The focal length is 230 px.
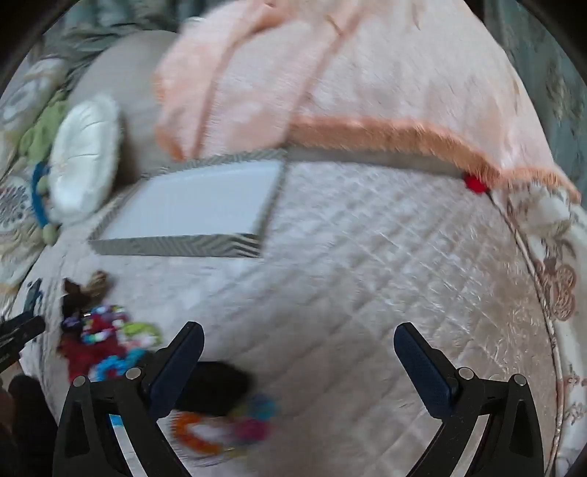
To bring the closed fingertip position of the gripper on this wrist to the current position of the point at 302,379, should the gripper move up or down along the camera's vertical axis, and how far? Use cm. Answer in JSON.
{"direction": "down", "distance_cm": 5.2}

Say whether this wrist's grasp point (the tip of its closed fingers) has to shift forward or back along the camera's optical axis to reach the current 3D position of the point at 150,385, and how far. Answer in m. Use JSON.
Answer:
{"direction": "back", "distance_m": 0.073}

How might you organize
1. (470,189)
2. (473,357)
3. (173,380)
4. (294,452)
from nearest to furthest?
(173,380)
(294,452)
(473,357)
(470,189)

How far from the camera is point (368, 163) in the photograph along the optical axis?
38.1 centimetres

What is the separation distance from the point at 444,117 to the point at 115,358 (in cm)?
55.5

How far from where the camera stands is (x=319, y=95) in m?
0.294

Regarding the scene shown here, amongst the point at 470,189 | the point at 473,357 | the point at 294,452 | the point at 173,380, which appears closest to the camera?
the point at 173,380

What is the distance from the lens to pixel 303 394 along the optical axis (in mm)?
144

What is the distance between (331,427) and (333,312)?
0.318 ft

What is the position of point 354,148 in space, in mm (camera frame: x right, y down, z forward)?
(102, -195, 349)

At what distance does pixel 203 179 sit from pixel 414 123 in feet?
1.249

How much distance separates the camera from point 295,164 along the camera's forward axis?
1.284 ft

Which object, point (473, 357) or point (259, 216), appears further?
point (259, 216)

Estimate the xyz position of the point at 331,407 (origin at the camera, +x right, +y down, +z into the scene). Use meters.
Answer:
(0.026, 0.105, 0.136)

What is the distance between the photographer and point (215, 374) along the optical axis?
0.466 ft

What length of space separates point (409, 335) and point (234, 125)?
1.372 feet

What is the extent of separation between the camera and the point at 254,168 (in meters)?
0.370

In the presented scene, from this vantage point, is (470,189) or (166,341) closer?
(166,341)

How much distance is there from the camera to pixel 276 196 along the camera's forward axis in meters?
0.316

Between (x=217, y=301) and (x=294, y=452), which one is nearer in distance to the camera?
(x=294, y=452)

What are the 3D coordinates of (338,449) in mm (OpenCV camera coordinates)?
(29, 129, 113)

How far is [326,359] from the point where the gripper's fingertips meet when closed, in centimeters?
5.7

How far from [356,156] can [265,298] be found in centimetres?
31.3

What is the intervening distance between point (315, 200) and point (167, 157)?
0.420 meters

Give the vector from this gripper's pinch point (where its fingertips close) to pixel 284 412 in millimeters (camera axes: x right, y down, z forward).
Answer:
(-9, 72, 6)

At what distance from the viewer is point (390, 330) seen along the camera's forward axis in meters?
0.173

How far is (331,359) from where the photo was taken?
6.38 inches
